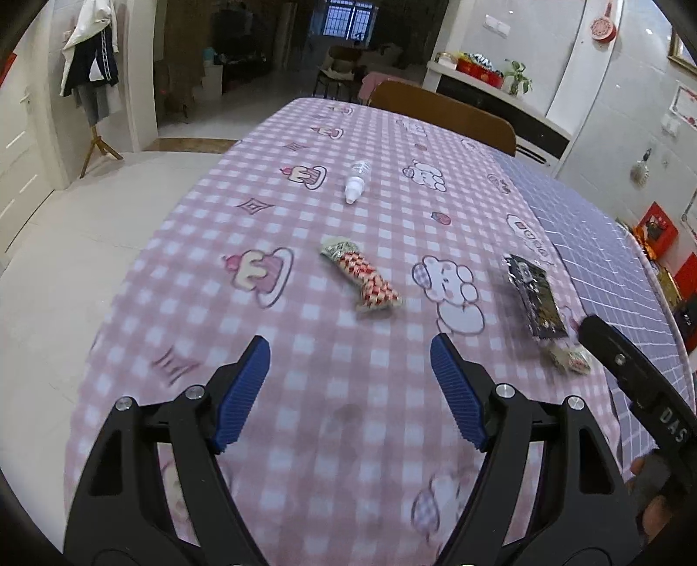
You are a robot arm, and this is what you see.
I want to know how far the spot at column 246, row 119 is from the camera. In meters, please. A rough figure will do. 2.21 meters
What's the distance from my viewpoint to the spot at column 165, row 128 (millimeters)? 1920 millimeters
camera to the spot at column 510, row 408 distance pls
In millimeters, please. 65 millimeters
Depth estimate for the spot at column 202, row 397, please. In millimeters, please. 69 millimeters
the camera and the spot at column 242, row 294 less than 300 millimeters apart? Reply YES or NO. YES
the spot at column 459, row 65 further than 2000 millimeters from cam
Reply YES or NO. NO
